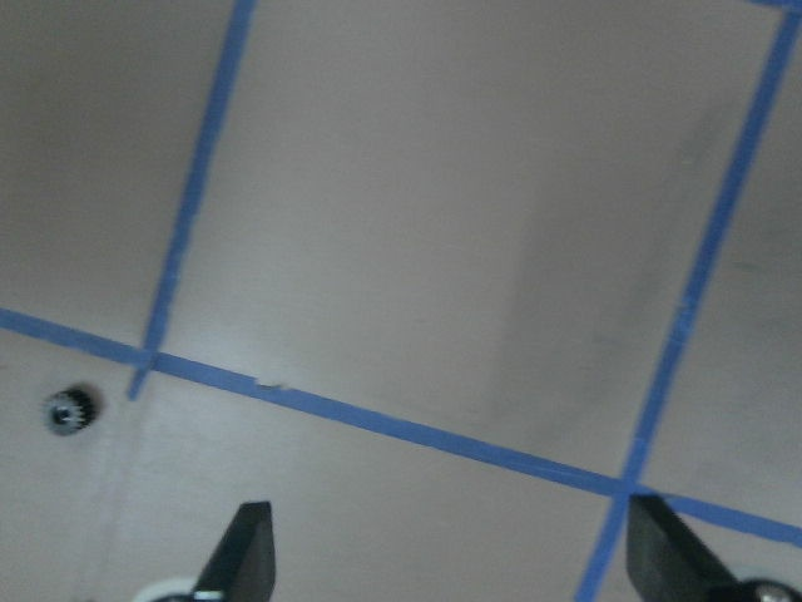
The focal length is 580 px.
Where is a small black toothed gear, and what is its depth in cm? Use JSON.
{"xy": [70, 410], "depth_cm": 30.6}
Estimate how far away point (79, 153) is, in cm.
29.3
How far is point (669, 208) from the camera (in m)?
0.295
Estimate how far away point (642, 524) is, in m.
0.136
